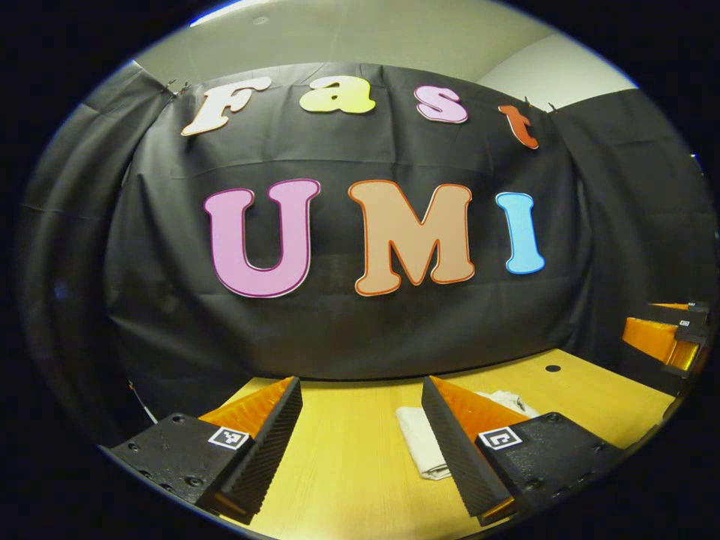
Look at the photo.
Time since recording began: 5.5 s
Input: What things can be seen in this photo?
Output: There are colourful letters on a black curtain, a table with a pale folded cloth on it, two black and orange gripper fingers, and a similar black and orange device at the right.
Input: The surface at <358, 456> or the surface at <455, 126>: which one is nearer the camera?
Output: The surface at <358, 456>.
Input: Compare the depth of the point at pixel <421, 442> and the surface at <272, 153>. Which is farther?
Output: The surface at <272, 153>.
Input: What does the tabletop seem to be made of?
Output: It seems to be made of light, yellowish wood.
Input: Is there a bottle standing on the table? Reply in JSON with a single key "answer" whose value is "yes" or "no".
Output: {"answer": "no"}
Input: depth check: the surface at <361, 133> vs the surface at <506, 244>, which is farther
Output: The surface at <506, 244>.
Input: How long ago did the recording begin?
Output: 5.5 seconds ago
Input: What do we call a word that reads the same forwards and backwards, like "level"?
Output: A word that reads the same in both directions is called a palindrome.
